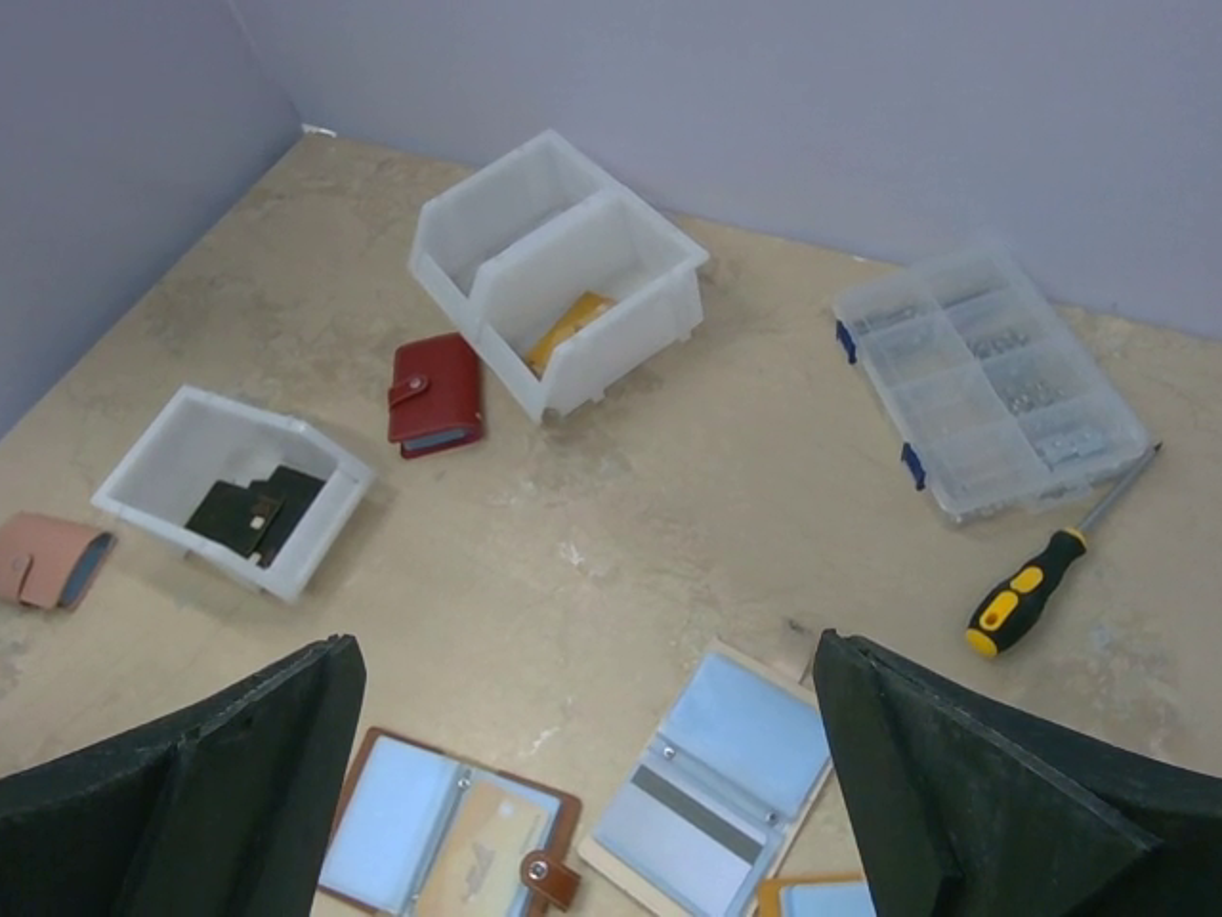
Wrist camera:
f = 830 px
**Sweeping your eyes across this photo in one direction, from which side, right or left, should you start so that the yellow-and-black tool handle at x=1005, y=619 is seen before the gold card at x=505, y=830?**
right

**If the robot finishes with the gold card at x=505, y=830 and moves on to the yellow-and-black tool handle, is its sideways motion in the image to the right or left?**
right

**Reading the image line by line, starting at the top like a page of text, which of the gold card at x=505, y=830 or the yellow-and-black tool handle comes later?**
the gold card

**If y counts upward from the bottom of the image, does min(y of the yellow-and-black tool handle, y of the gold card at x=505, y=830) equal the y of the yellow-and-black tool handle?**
no

